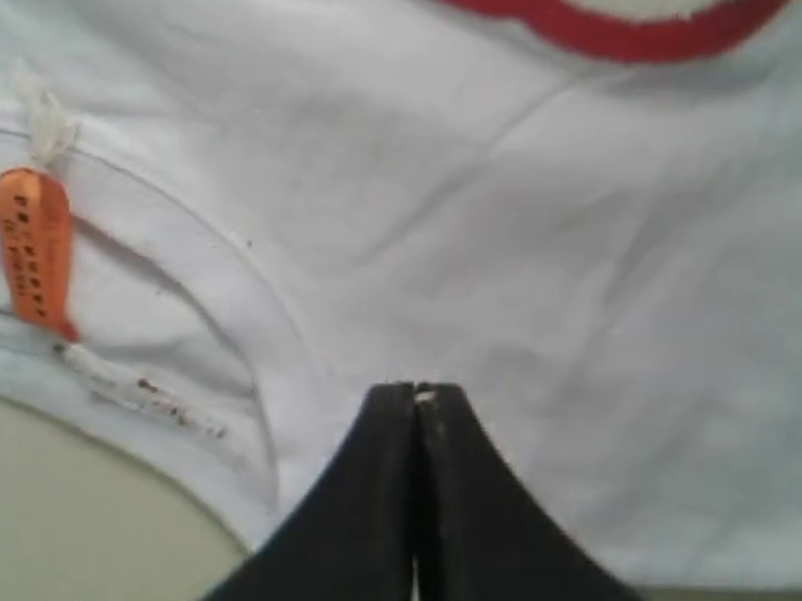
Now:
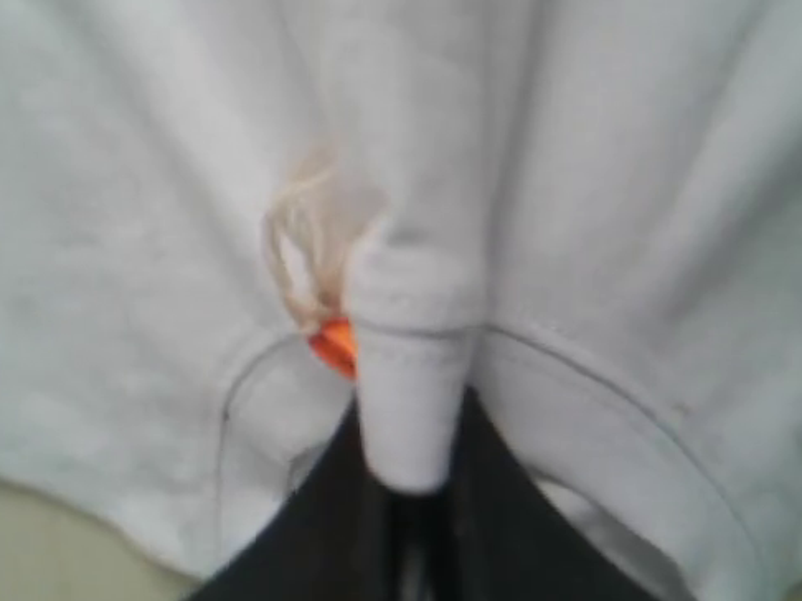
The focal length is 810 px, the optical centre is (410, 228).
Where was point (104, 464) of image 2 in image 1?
out of view
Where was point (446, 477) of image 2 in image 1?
on the gripper
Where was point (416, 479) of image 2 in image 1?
moved
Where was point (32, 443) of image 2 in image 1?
out of view
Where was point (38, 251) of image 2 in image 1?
out of view
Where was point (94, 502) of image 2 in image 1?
out of view
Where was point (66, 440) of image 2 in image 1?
out of view
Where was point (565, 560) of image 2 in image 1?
on the gripper
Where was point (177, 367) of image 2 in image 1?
out of view
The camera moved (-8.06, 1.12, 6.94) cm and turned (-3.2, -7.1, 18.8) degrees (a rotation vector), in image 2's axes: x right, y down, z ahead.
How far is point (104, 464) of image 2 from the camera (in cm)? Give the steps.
Same point in image 1: out of view, so can't triangulate
Depth by eye ≈ 19.8 cm
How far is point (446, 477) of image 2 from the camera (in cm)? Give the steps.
Same point in image 1: it moves with the camera, so can't triangulate
Depth by eye ≈ 8.9 cm
